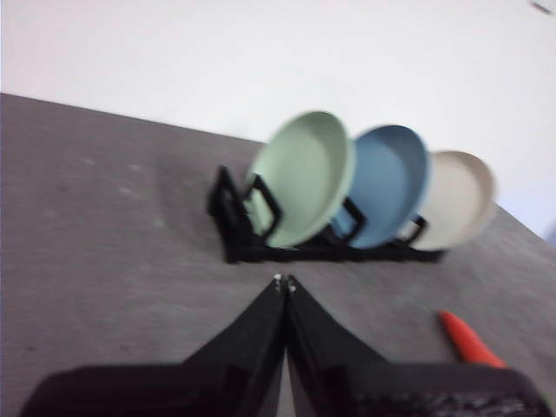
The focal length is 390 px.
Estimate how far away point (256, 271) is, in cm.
51.3
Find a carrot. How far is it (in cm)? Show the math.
Position in the image: (473, 351)
Edge pixels: (459, 352), (477, 335)
Size in pixels = √((477 - 459)² + (352 - 335)²) = 25 px
Real size ≈ 3.4 cm
Depth = focal length × real size / size in pixels = 390 × 3.4 / 25 = 53.0 cm
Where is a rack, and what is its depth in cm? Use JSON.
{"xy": [244, 245], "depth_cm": 51.4}
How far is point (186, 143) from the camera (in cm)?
75.1
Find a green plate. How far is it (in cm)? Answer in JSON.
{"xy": [306, 165], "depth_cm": 57.2}
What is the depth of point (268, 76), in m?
0.813
